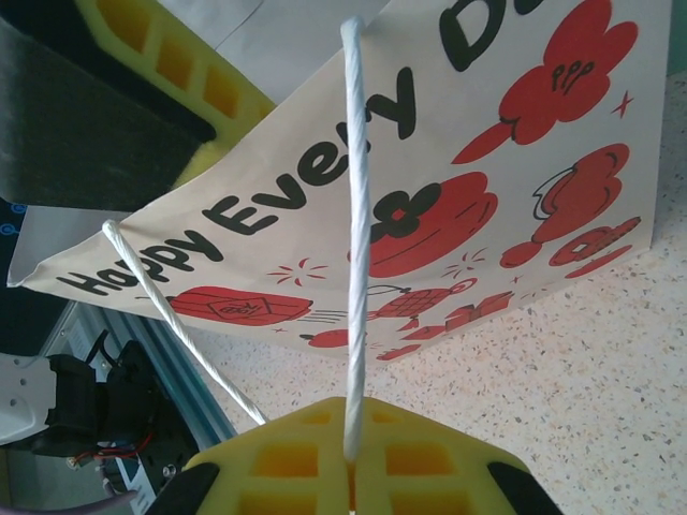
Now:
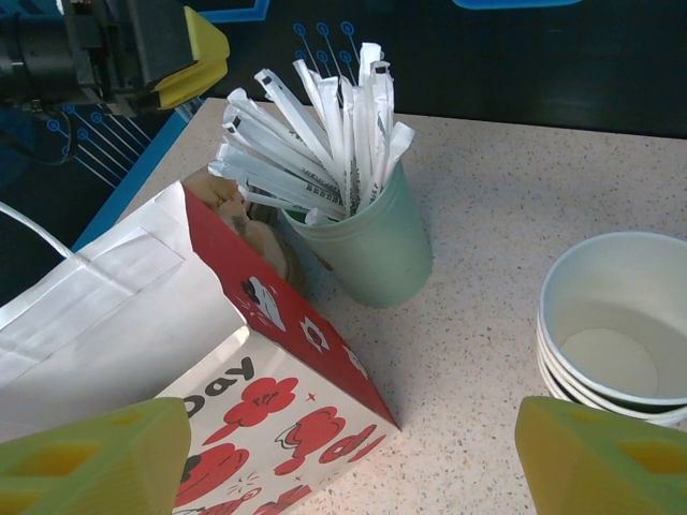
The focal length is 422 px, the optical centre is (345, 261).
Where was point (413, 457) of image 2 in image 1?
[667, 283]
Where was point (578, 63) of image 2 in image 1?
out of view
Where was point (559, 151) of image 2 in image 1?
out of view
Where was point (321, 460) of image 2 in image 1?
[553, 260]
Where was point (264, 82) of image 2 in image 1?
out of view
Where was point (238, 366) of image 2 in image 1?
out of view
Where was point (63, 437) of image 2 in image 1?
on the gripper
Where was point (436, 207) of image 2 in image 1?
out of view
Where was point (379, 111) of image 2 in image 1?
out of view
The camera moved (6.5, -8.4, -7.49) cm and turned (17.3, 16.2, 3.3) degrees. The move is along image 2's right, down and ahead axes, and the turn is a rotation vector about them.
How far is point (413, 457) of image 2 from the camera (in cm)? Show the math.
In image 1: (667, 283)
Lens distortion: small
Corrected for the turn = (667, 283) rotated by (-17.3, -16.2, -3.3) degrees = (523, 390)
Disparity in x = 523 - 413 = 110 px
Pixels from centre = 523 - 345 = 178 px
Depth = (focal length × move right - pixels from centre × move ahead) / disparity = (422 × 6.5 - 178 × (-7.49)) / 110 = (2743 - (-1333.22)) / 110 = 4076.22 / 110 = 37.1 cm
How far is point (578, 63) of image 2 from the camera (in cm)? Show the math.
In image 1: out of view, so can't triangulate
Depth ≈ 40.4 cm
